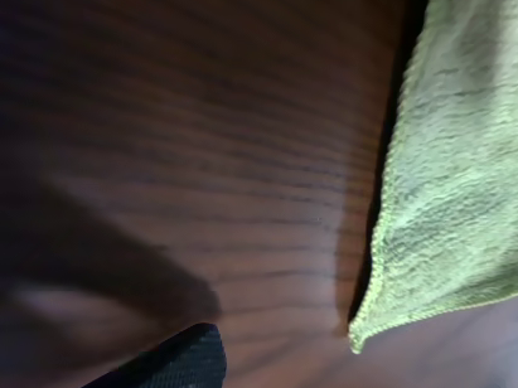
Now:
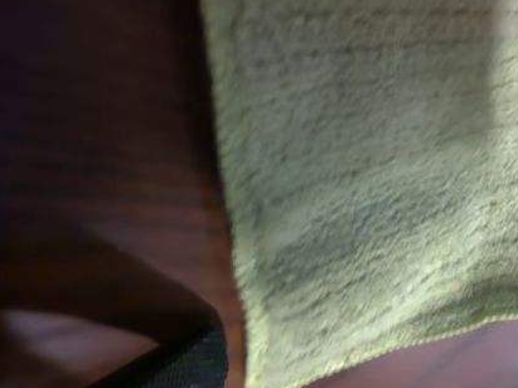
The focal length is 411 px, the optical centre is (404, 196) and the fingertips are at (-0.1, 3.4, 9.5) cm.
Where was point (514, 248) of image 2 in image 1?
out of view
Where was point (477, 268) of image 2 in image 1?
[508, 253]
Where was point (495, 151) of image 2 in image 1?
out of view
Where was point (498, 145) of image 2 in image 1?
out of view
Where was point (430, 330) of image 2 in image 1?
[471, 299]
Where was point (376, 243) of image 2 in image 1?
[450, 229]
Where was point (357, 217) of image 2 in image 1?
[440, 208]
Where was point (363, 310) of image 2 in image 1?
[437, 277]
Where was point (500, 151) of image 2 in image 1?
out of view
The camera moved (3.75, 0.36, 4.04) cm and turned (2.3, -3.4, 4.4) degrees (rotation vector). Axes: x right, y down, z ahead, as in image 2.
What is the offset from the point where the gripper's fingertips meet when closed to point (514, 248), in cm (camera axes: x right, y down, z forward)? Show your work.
Match in image 1: out of view, so can't triangulate
Depth: about 16.3 cm
Right of the camera = (x - centre x) * depth / focal length = (514 - 404) * 16.3 / 411 = 4.4 cm
Down from the camera = (y - centre y) * depth / focal length = (248 - 196) * 16.3 / 411 = 2.1 cm
Offset = (right, down, depth) - fingertips = (4.4, 2.1, 16.3) - (-0.1, 3.4, 9.5) = (4.5, -1.3, 6.8) cm
Would closing now pinch that exact spot? no
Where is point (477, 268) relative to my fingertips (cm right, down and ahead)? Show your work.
Match in image 1: (508, 253)
Lens distortion: small
Without the rotation = (508, 253) rotated by (-2.3, 3.4, -4.4) degrees = (540, 262)
Disparity in x = 540 - 477 = 63 px
Pixels from centre = 540 - 404 = 136 px
Depth = (focal length * move right - pixels from centre * move ahead) / disparity = (411 * 3.75 - 136 * 4.04) / 63 = (1541.25 - 549.44) / 63 = 991.81 / 63 = 15.7 cm
Right of the camera = (x - centre x) * depth / focal length = (477 - 404) * 15.7 / 411 = 2.8 cm
Down from the camera = (y - centre y) * depth / focal length = (268 - 196) * 15.7 / 411 = 2.8 cm
Offset = (right, down, depth) - fingertips = (2.8, 2.8, 15.7) - (-0.1, 3.4, 9.5) = (2.9, -0.6, 6.2) cm
Would closing now pinch that exact spot? no
